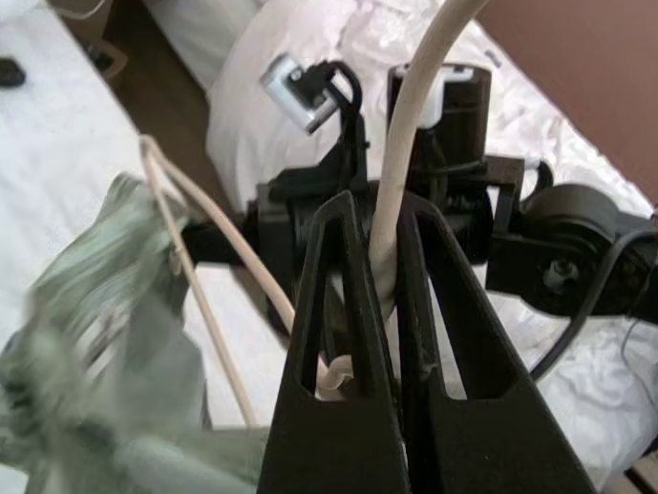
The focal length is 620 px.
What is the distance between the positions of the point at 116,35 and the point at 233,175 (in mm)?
795

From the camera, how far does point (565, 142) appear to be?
1.578 m

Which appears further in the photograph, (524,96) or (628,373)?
(524,96)

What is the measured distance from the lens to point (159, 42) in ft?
5.946

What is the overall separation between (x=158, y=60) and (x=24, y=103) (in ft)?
2.933

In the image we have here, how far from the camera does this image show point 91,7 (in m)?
1.526

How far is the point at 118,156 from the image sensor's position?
101.1cm

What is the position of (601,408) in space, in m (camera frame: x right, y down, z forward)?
(0.552, 0.328, 1.264)

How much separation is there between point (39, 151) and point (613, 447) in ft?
3.975

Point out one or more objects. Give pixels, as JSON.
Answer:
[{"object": "thin cream wire hanger", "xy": [384, 204]}]

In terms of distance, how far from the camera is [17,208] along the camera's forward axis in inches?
33.80

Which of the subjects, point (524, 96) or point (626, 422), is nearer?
point (626, 422)

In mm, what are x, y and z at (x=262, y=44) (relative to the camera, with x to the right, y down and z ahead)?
(-153, -458, 1399)

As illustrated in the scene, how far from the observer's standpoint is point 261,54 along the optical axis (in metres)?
1.392

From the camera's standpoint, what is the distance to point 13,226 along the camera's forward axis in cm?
83.8

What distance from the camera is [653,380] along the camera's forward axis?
1339mm

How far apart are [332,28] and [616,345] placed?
94.2 cm
